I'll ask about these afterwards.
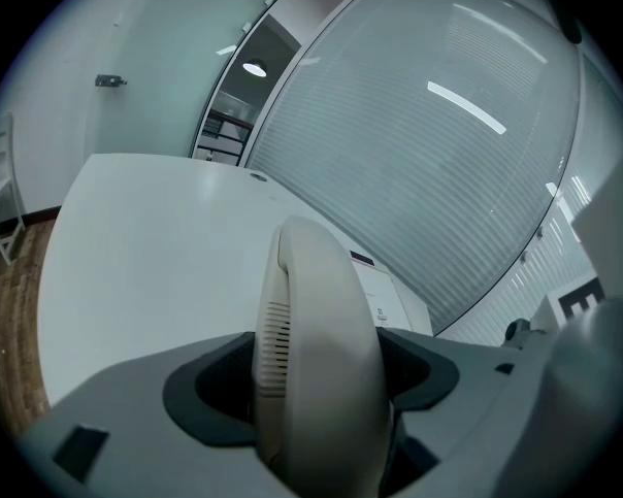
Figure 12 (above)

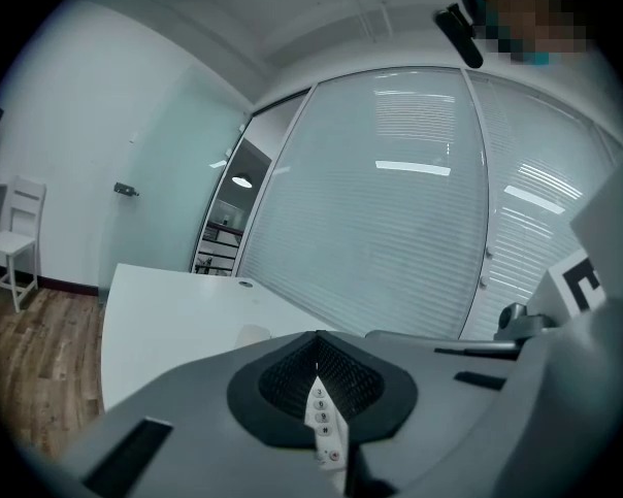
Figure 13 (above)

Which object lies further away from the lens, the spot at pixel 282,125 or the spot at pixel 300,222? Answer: Ranking the spot at pixel 282,125 and the spot at pixel 300,222 by depth, the farther comes out as the spot at pixel 282,125.
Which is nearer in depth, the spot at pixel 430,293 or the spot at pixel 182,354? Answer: Depth-wise, of the spot at pixel 430,293 and the spot at pixel 182,354, the nearer is the spot at pixel 182,354.
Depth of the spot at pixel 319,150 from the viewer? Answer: Relative to the camera, the spot at pixel 319,150 sits at a depth of 0.747 metres.
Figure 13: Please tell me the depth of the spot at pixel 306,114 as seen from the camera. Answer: From where the picture was taken, the spot at pixel 306,114 is about 0.874 metres away.
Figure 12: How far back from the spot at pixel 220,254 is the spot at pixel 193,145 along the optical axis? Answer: The spot at pixel 193,145 is farther from the camera than the spot at pixel 220,254 by 0.815 metres.
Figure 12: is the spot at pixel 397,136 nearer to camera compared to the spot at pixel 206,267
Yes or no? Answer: no
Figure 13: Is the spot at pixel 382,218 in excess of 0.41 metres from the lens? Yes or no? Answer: yes
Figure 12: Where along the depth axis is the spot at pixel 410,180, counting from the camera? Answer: The spot at pixel 410,180 has a depth from the camera of 0.384 metres.
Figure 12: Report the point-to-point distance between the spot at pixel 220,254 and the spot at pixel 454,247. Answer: The spot at pixel 220,254 and the spot at pixel 454,247 are 0.553 metres apart.
